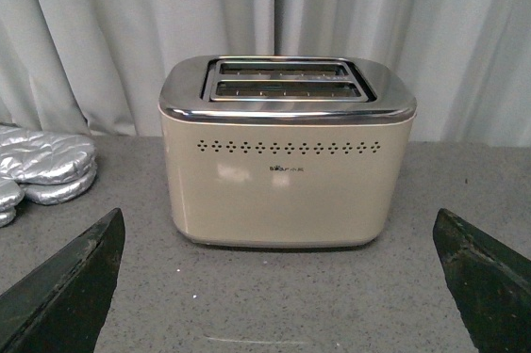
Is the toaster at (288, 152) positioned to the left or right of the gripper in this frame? Right
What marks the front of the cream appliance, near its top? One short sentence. Rows of small dark holes run across it.
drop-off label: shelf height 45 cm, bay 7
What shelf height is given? 45 cm
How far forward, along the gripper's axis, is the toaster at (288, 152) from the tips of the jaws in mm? 217 millimeters
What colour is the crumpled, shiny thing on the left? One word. Silver
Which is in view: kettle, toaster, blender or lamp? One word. Toaster
